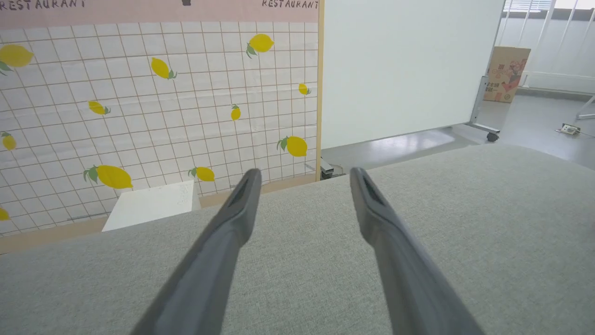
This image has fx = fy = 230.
**How far away from the viewer does the spot at pixel <484, 244> sit, in centimetres? Reply in plain English.**
Around 22.4 cm.

**How far away from the viewer does the lemon-patterned wall at pixel <162, 106> sit, in centimetres? Reply in plain English.**
Around 64.7 cm.

**How far away from the viewer does the spot at pixel <471, 93> sit, in centimetres? Reply in plain English.**
Around 136.5 cm.

**How far away from the viewer does the spot at pixel <487, 36> sit, in centimetres? Reply in plain English.**
Around 122.0 cm.

**How far away from the viewer does the white panel at pixel <408, 65> sit, in centimetres? Reply in plain English.**
Around 111.3 cm.

**How far away from the viewer does the spot at pixel <259, 89> sit, in centimetres? Reply in plain English.**
Around 72.4 cm.

**Distance of the spot at pixel <342, 219> from the lens, in centimetres? Reply in plain English.**
Approximately 27.0 cm.

